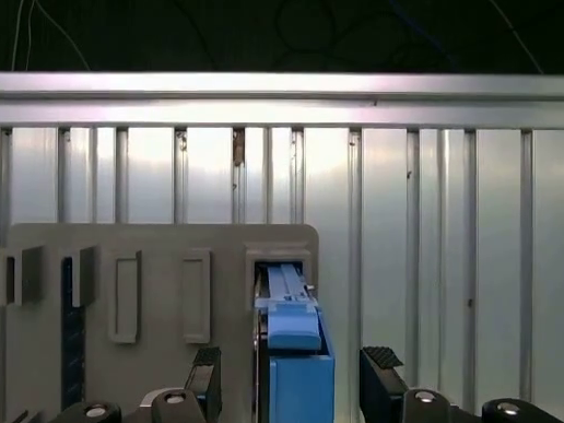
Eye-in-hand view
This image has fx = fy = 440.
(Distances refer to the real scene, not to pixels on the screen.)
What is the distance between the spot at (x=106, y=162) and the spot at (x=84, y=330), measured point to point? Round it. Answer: Approximately 4 in.
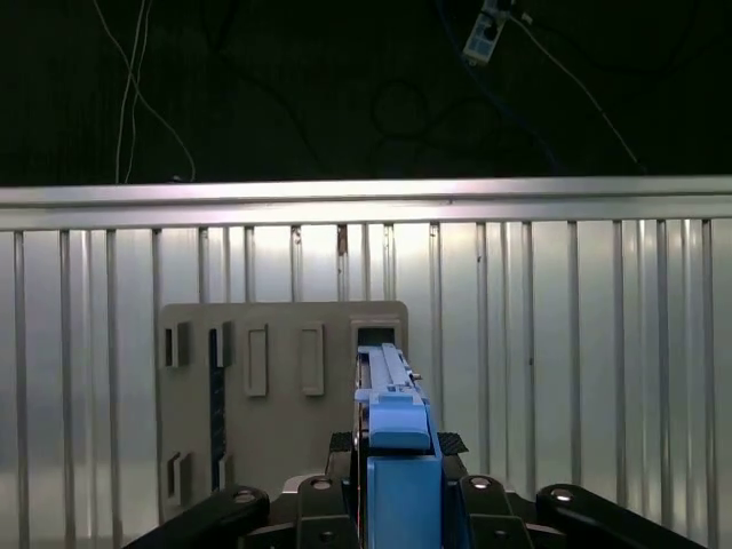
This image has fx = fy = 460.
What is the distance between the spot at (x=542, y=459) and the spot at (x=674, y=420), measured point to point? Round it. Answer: Approximately 5 in.
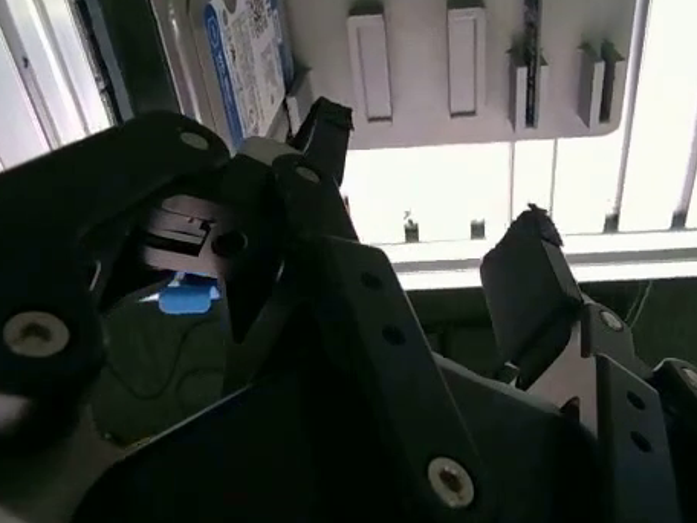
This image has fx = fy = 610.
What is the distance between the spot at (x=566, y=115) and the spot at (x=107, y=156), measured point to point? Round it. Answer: Approximately 11 in.
